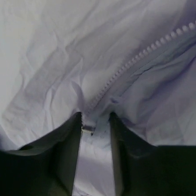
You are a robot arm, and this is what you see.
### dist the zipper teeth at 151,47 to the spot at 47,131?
roughly 10.7 centimetres

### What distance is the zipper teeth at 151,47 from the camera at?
roughly 10.9 centimetres

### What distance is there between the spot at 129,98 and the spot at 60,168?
roughly 7.0 centimetres

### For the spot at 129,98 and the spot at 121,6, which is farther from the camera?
the spot at 129,98

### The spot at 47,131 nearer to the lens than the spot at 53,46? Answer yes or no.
no

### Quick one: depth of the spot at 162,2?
roughly 9.6 centimetres

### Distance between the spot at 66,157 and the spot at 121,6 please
roughly 9.1 centimetres

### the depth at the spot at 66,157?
roughly 9.6 centimetres

